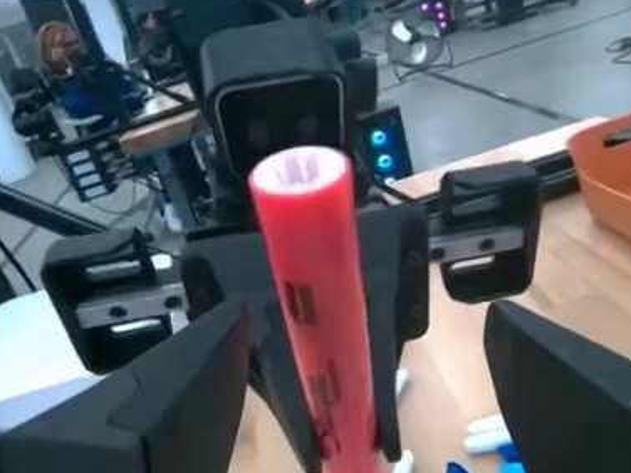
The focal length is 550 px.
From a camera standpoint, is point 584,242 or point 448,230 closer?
point 448,230

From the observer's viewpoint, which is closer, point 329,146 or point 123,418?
point 123,418

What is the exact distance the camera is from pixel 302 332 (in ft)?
0.38

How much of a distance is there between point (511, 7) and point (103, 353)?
17.346 feet

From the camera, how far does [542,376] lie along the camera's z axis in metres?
0.08

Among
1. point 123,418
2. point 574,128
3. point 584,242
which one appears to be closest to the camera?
point 123,418

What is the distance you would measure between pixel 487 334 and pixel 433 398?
0.973 feet

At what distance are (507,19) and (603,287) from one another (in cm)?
502.0

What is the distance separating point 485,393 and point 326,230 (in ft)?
1.03

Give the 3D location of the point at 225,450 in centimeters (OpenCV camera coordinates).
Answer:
(-1.5, 3.5, 8.9)

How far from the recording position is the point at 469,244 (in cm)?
21.5

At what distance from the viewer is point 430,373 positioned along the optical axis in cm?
40.7

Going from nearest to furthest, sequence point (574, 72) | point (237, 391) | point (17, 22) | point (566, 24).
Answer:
point (237, 391)
point (574, 72)
point (17, 22)
point (566, 24)

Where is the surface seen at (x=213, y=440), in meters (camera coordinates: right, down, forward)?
(-0.015, 0.031, 0.083)

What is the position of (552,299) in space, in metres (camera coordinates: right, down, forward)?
(0.194, 0.051, 0.443)

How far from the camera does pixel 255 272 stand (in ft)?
0.60

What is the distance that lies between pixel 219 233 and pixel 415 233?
0.239 ft

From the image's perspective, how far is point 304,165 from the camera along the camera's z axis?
0.10 meters

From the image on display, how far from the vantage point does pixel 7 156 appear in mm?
4132

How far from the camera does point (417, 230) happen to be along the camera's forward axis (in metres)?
0.19

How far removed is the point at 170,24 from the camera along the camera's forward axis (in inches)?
9.21

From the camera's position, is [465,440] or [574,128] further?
[574,128]
